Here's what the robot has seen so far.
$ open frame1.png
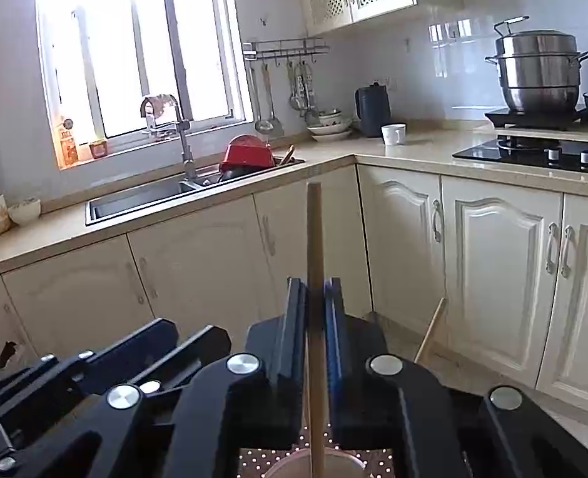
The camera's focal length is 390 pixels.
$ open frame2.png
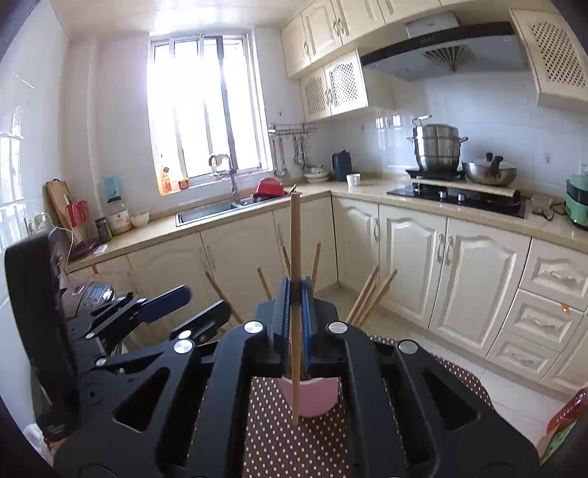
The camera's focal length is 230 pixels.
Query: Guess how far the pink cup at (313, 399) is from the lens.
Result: 0.22 m
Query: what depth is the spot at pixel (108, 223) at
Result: 1.14 m
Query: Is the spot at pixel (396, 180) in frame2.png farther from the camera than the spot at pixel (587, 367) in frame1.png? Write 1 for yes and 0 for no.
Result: 1
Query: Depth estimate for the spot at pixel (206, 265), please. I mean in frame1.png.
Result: 1.25 m
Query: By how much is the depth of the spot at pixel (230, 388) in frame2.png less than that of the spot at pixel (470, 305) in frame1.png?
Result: 1.11 m
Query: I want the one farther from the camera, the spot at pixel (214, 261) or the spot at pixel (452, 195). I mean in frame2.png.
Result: The spot at pixel (214, 261)
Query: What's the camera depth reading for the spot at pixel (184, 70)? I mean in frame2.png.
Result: 1.39 m
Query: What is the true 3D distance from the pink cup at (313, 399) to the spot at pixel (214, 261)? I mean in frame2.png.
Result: 1.07 m
